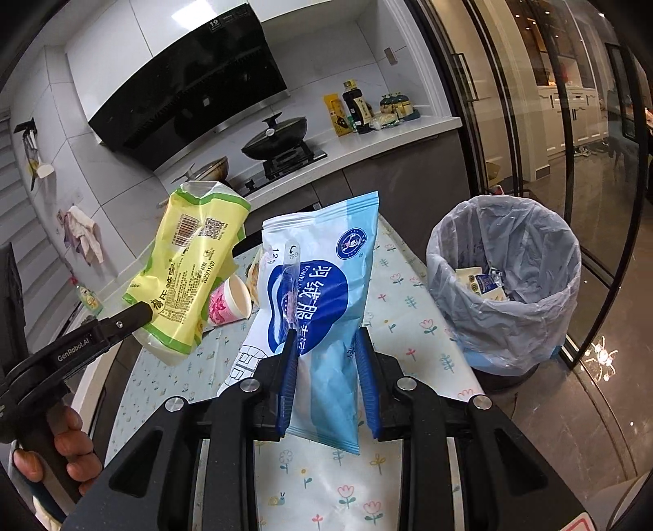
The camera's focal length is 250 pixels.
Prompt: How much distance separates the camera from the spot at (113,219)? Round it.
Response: Depth: 31 in.

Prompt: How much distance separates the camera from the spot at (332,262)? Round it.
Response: Depth: 5 in.

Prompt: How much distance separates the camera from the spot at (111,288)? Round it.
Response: Depth: 36 in.

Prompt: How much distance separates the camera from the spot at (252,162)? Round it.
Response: Depth: 50 in.

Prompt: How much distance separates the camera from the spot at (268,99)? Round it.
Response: Depth: 41 in.

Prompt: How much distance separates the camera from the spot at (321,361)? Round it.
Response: Depth: 4 in.

